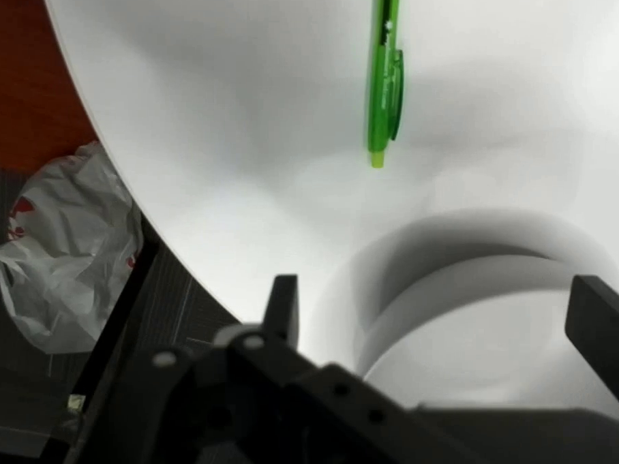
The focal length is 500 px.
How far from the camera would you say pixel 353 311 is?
0.993 feet

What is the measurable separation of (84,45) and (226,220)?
0.10 meters

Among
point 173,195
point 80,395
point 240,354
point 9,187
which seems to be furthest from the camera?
point 9,187

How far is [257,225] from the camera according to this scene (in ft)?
0.87

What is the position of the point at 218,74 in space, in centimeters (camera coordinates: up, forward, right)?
(7.0, 22.5, -4.0)

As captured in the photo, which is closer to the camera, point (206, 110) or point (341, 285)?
point (206, 110)

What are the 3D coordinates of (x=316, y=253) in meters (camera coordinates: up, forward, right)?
(-0.012, 0.279, 0.004)

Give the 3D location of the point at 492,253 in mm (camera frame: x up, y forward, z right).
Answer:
(-13, 284, 106)

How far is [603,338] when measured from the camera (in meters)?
0.13

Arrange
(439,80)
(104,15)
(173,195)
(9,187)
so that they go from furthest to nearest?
(9,187)
(173,195)
(439,80)
(104,15)

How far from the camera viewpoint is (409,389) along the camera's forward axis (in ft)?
1.01

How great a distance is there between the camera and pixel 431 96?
0.772 feet

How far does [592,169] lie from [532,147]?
0.04m

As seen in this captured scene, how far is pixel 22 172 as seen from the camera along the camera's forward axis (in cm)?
105.3

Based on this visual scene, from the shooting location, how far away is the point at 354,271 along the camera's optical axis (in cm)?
28.7

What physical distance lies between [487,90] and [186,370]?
19.4 centimetres

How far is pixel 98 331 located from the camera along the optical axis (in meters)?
1.00

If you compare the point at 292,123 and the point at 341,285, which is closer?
the point at 292,123

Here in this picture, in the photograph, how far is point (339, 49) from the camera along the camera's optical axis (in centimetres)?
22.3

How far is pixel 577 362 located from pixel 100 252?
0.82 metres

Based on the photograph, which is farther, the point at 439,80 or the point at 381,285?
the point at 381,285

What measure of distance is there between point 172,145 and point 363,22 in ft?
0.34

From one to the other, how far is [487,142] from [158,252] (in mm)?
1046
